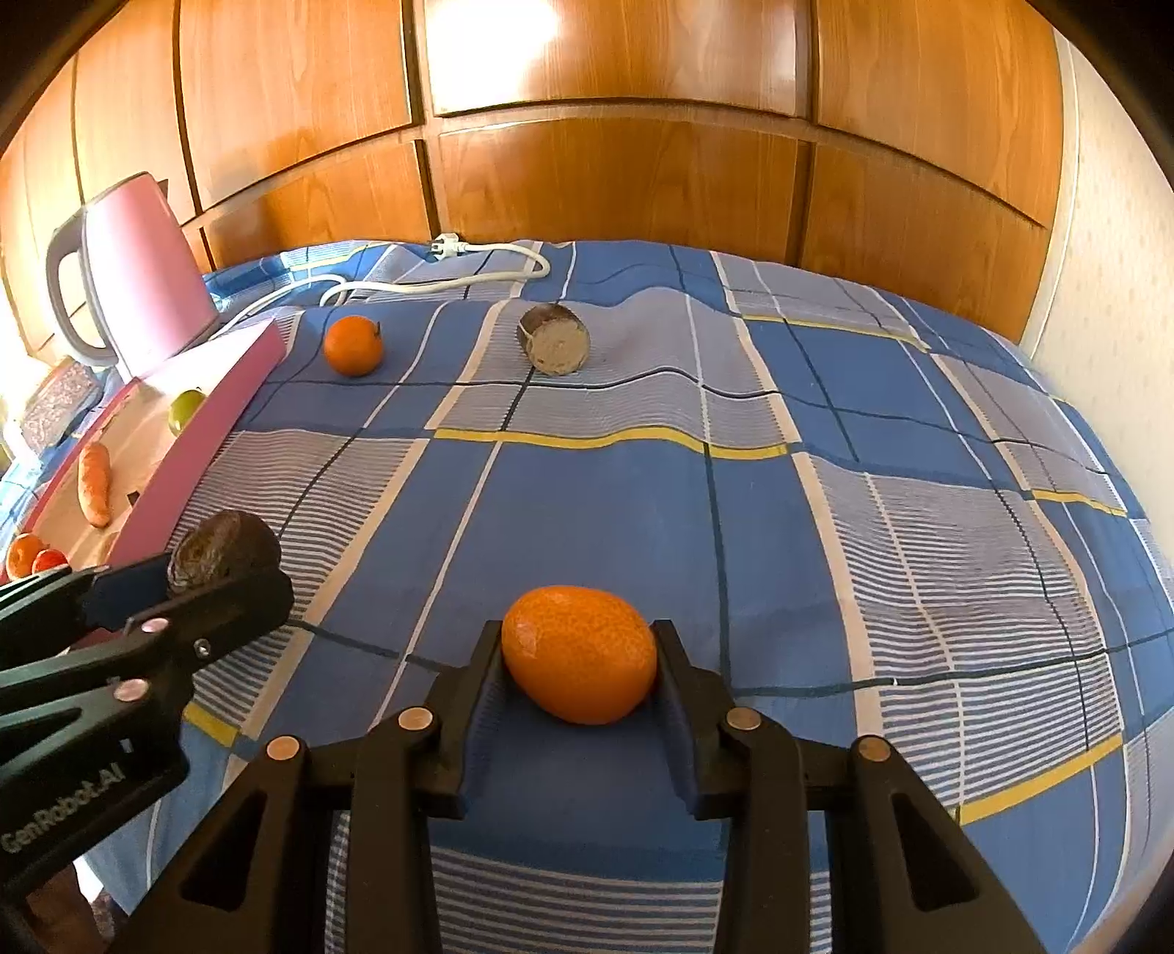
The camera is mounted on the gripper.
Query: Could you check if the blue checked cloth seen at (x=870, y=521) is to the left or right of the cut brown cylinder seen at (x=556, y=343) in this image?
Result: right
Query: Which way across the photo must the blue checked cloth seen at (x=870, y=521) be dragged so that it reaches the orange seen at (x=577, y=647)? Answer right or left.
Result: left
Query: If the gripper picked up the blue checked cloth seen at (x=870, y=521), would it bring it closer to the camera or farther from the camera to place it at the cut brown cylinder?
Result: farther
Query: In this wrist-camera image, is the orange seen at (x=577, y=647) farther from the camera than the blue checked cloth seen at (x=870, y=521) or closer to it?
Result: closer
